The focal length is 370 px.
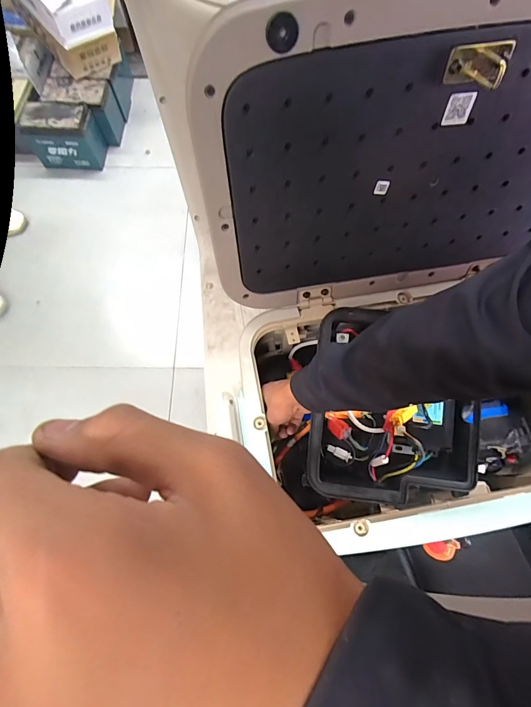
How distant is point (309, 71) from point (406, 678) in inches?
17.00

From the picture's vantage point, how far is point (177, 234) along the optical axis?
148.2cm

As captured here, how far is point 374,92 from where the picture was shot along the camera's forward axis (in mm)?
376

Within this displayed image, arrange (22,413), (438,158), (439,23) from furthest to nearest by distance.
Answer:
(22,413) → (438,158) → (439,23)

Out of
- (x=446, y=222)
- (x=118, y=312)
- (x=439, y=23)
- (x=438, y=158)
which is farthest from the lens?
(x=118, y=312)

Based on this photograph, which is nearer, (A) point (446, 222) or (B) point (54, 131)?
(A) point (446, 222)

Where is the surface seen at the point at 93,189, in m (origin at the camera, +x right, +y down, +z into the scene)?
(-0.691, -0.658, 1.477)

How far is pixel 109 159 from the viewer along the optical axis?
1.519m

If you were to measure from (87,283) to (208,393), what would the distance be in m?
0.729

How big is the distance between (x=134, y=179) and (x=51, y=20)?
0.519m

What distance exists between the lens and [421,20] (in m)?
0.333

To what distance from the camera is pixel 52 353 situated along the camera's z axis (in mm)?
1216

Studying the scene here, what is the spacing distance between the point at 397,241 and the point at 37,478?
547mm

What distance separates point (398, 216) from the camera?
1.650 feet

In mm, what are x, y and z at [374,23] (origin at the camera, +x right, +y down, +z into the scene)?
(96, -293, 326)

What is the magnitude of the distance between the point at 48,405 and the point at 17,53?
1.346 metres

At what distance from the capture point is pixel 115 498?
0.088m

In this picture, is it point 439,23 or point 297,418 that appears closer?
point 439,23

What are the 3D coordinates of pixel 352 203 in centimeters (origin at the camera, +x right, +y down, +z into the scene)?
(11.3, -19.5, 47.6)

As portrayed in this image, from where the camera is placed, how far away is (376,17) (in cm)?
32.3

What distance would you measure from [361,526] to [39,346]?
1.178 metres

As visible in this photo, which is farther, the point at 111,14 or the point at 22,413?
the point at 111,14

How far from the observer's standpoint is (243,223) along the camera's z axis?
469 millimetres
